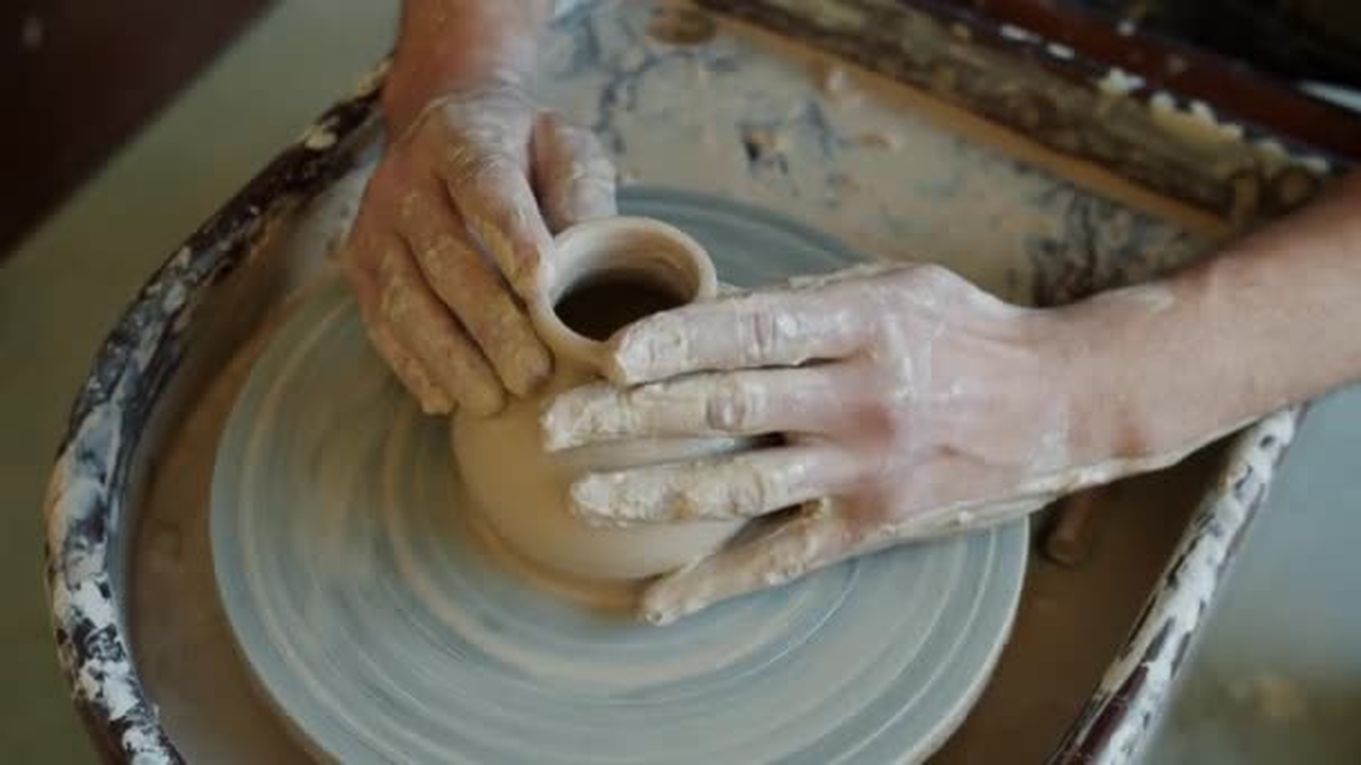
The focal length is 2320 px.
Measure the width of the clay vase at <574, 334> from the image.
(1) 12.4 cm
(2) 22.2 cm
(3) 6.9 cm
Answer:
1
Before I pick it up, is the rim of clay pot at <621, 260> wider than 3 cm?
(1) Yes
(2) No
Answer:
1
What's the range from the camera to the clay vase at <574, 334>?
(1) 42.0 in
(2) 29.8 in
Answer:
2
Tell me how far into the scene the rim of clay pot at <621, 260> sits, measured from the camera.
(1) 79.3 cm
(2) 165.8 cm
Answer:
1
